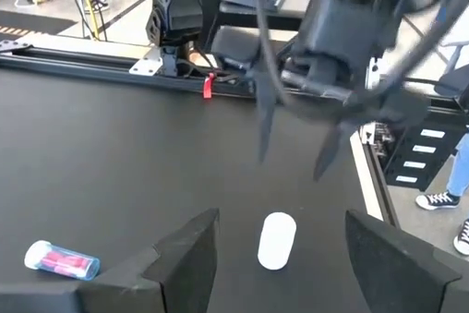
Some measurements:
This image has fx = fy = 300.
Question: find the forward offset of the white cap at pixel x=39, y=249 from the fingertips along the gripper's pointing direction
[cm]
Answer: Close to 14.7 centimeters.

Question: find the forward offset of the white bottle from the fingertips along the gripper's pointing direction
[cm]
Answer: Close to 15.1 centimeters.

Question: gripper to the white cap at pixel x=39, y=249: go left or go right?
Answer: Hmm, left.

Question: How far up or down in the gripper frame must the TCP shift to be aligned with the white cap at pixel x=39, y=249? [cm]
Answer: Go 11.8 centimeters down.

